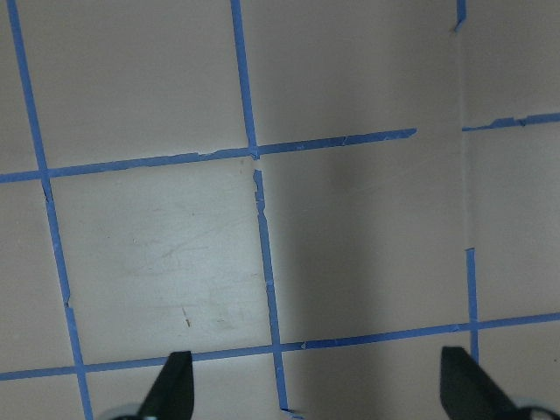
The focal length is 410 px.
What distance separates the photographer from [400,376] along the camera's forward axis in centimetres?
50.3

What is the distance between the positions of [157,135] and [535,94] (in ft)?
1.412

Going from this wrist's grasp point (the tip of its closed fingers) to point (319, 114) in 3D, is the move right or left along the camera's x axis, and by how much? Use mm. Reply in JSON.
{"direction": "right", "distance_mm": 30}

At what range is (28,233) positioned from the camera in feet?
1.551

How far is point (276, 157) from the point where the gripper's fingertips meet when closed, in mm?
327

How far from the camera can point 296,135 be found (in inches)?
18.16

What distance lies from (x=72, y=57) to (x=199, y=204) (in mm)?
213

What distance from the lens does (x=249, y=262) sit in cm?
48.1

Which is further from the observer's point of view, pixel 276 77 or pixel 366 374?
pixel 366 374

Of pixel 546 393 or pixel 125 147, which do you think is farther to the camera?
pixel 546 393

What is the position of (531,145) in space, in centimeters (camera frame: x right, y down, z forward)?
(28.7, -7.6, 46.6)

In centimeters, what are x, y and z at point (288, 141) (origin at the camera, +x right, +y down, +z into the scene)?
(0.7, -8.0, 46.2)

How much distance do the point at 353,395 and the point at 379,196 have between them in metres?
0.249

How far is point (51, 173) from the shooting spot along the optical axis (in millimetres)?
464

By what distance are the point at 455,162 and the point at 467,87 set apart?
0.278ft

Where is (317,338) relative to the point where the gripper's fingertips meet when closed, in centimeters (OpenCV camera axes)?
(3.0, 9.7, 33.4)

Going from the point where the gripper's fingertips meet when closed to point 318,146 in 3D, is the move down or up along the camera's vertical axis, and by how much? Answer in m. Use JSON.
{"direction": "up", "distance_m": 0.132}

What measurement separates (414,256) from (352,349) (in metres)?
0.136

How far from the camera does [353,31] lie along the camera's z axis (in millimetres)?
447

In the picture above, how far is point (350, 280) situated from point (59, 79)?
15.83 inches

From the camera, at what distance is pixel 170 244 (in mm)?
477

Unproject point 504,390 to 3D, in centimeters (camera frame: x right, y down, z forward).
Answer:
(27.9, 22.5, 50.7)

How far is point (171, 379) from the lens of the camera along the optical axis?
124 mm

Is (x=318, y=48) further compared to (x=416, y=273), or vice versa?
(x=416, y=273)

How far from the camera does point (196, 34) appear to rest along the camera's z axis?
445 mm
